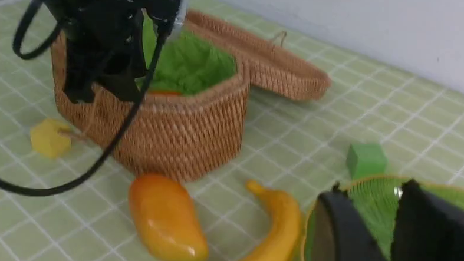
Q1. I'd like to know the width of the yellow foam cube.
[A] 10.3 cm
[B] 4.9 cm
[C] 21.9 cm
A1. B

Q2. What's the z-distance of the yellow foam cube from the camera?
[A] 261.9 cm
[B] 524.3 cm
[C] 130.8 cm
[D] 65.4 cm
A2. D

